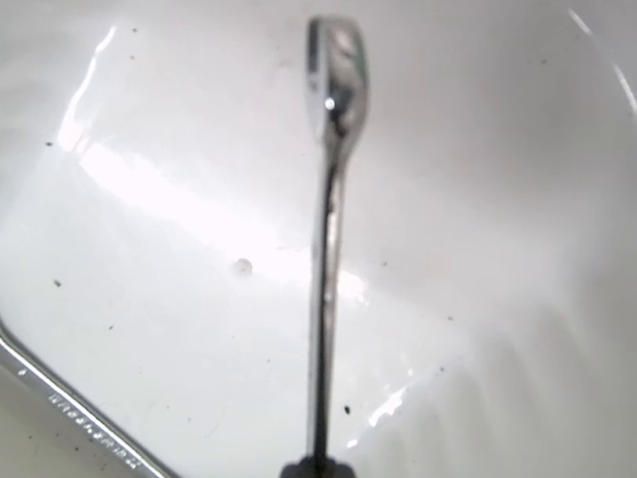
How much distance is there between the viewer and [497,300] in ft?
0.514

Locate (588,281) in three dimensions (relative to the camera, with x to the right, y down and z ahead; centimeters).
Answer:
(7.5, 1.1, 15.2)

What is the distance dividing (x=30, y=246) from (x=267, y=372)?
0.273ft

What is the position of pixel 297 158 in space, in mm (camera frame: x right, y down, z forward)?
(-6, -21, 142)

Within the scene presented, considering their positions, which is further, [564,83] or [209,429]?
[209,429]

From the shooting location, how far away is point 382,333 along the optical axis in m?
0.165

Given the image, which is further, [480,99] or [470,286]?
[470,286]

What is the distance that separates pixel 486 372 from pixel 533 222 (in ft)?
0.157

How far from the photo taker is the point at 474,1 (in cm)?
12.2

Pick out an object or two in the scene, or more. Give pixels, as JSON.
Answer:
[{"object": "small wrench", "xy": [333, 93]}]

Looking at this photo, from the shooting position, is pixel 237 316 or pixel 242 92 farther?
pixel 237 316

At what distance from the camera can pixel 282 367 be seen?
173mm

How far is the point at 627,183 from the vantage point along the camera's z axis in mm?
138

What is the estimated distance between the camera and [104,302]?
16.8 cm

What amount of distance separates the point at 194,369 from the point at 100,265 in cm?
4.5

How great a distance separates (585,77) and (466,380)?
9.0 cm

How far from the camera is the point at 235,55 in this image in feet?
0.430

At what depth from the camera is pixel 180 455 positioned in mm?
195
